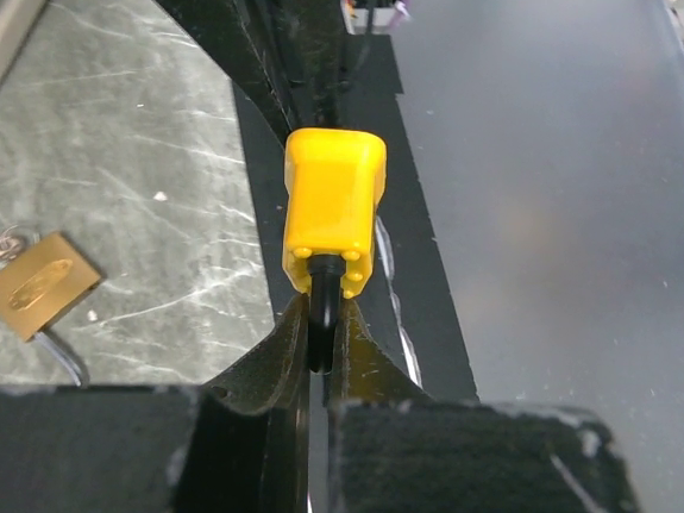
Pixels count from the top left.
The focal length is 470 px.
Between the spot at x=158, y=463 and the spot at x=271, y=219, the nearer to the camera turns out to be the spot at x=158, y=463.
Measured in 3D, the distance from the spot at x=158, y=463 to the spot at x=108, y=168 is 15.7 in.
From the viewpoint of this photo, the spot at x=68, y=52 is 15.5 in away.
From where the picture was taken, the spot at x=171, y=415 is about 1.4 in away.
